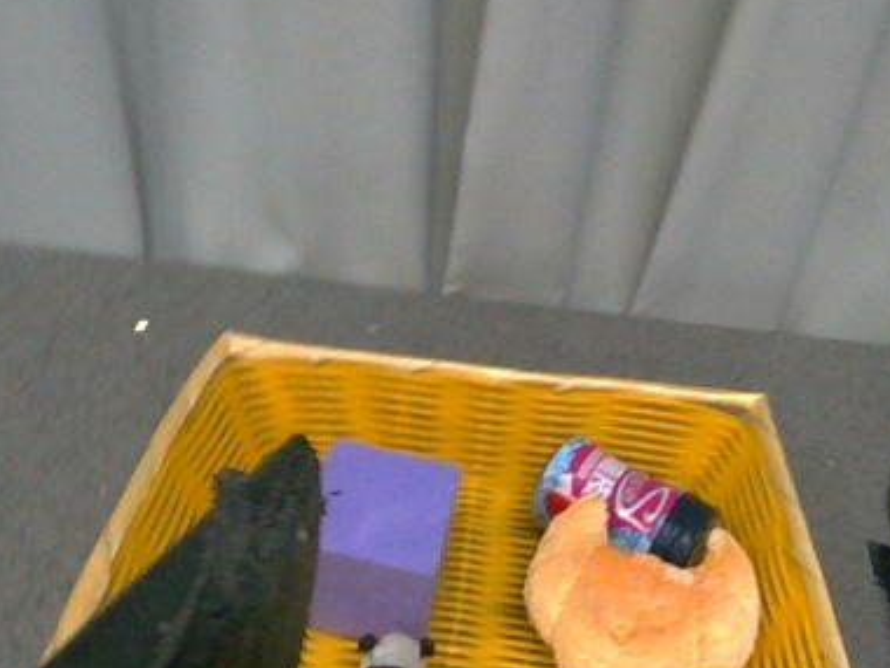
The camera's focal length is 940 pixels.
Measured against the claw, the yellow woven tray seen at x=462, y=390 lies left.
From where the picture was taken, the yellow woven tray seen at x=462, y=390 is about 47 cm away.
